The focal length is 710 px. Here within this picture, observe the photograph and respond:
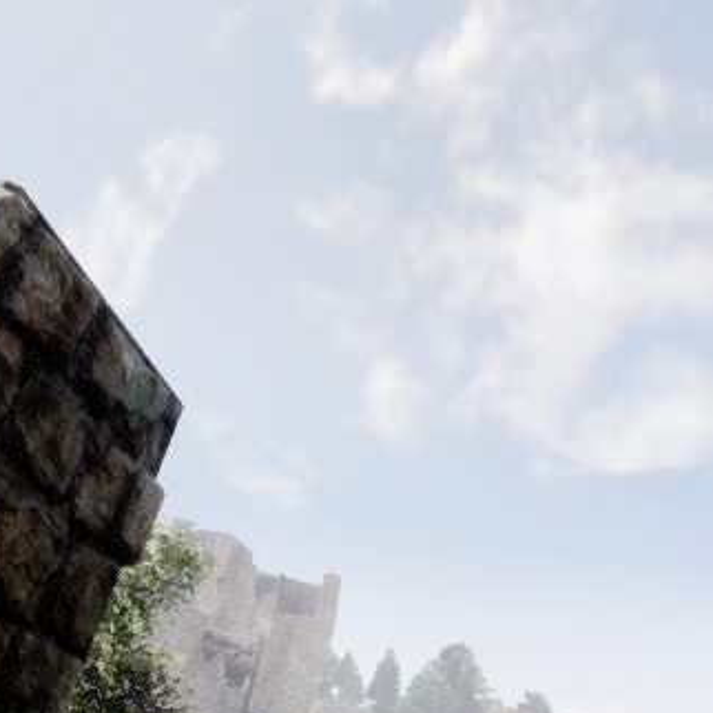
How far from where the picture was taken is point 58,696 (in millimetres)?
2267

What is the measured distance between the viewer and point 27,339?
2.00m

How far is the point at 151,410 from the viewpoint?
8.82 feet

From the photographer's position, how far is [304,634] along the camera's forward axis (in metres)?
59.1

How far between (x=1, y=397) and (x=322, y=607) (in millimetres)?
66523

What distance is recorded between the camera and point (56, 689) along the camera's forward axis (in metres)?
2.25

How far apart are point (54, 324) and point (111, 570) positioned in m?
0.95

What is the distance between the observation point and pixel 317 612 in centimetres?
6467

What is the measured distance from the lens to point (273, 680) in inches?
2252

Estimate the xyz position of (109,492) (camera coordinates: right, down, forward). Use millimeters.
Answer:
(-884, 479, 2458)

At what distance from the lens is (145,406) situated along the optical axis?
2641 millimetres

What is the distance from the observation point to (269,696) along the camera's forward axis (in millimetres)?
56586

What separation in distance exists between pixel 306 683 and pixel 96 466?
6024 cm

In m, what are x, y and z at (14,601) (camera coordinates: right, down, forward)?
(-1.01, 0.72, 2.03)

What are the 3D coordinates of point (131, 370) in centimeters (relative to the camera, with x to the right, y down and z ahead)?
(-84, 5, 254)

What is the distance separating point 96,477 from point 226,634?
57.0m

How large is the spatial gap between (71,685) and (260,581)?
71323 mm
